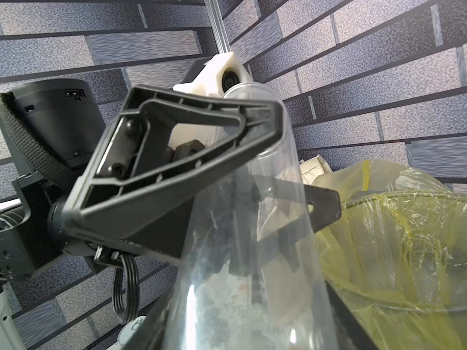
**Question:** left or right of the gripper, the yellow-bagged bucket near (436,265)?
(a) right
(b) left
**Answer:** a

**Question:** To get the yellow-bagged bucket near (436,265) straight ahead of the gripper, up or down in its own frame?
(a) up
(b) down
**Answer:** b

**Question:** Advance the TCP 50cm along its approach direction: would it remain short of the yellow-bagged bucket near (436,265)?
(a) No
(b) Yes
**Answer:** a

